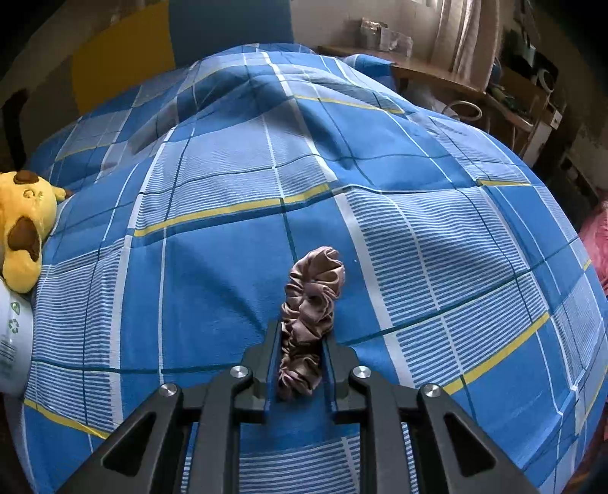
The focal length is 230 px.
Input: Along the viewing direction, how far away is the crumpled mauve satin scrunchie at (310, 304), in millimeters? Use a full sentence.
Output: The crumpled mauve satin scrunchie at (310, 304) sits 107 mm from the camera.
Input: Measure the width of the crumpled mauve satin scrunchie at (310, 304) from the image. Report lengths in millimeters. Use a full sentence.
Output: To fit around the crumpled mauve satin scrunchie at (310, 304), the fingers should spread 25 mm.
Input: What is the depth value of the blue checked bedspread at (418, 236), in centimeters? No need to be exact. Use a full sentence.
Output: The camera is separated from the blue checked bedspread at (418, 236) by 14 cm.
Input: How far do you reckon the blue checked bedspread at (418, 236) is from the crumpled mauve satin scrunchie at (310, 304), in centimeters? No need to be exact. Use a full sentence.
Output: The vector from the blue checked bedspread at (418, 236) to the crumpled mauve satin scrunchie at (310, 304) has a length of 9 cm.
